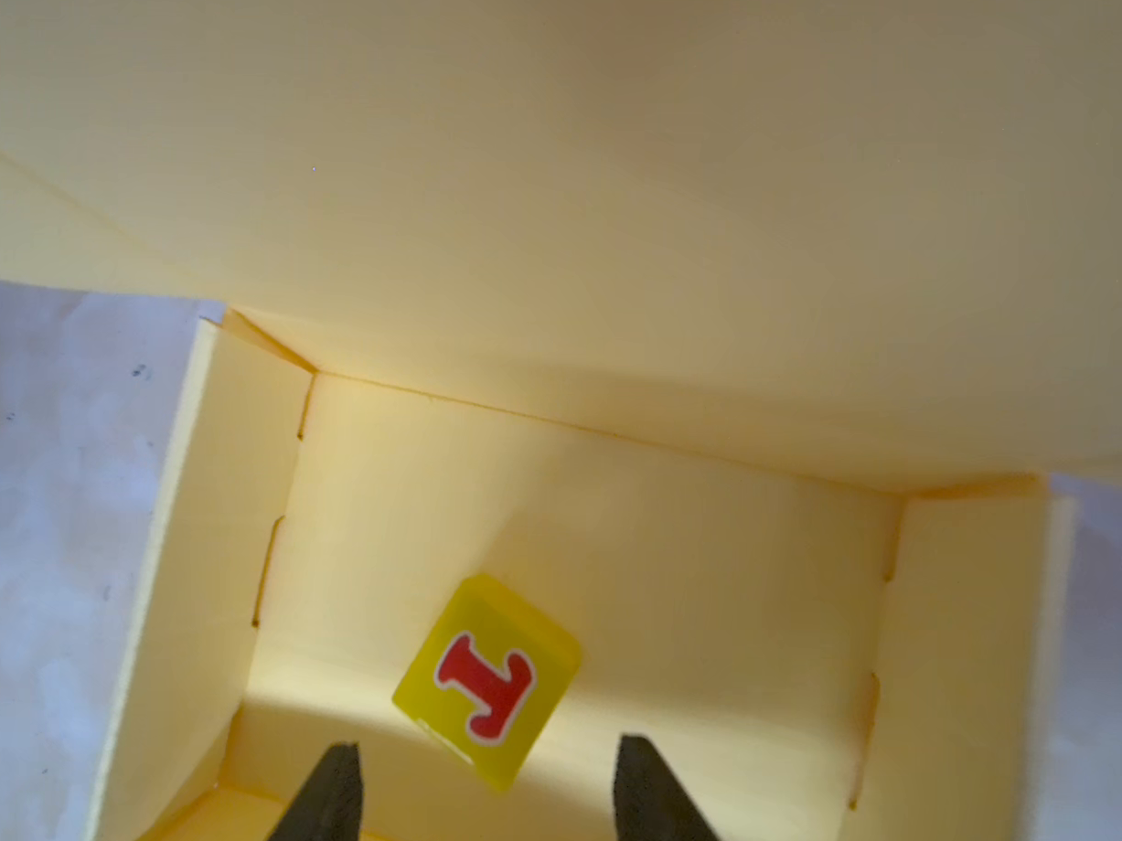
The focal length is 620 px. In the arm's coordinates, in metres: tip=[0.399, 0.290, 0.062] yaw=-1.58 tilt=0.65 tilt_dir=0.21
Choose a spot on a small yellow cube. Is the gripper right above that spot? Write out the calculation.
Small yellow cube: at (488, 683)
Where the gripper would land: (499, 727)
Error right in the picture ≈ -0.002 m
Error up in the picture ≈ 0.008 m
Picture right, in the arm's axes = (cos(yaw), sin(yaw)) = (cos(-1.58), sin(-1.58)) = (-0.009, -1.000)
Picture up, in the arm's axes = (-sin(yaw), cos(yaw)) = (1.000, -0.009)
Move = error right × picture right + error up × picture up = -0.002 × (-0.009, -1.000) + 0.008 × (1.000, -0.009) = (0.008, 0.002) m
New position = tip + move = (0.399, 0.290) + (0.008, 0.002) = (0.407, 0.292) m
Distance to move = √(0.008² + 0.002²) = 0.008 m
Lined up (within 0.02 m)? 0.008 < 0.02, so yes
